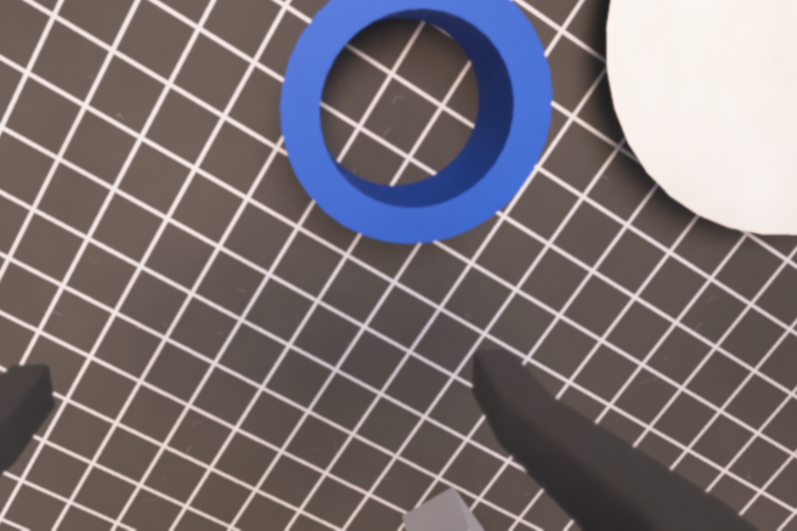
Give me the side offset to the roll of tape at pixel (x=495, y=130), measured from the fingertips. (Unit: inches) Just the number. Count right as positive.

3.6

What's the along-axis gap between the gripper tips and the roll of tape in inches? Just the number.

5.1

Would the hand remain short of the plate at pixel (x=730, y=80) following a 5 inches forward move along its axis? Return a boolean.

True

Straight-line distance, gripper fingertips to the spot at pixel (x=106, y=430) in inches? Just the number.

8.5

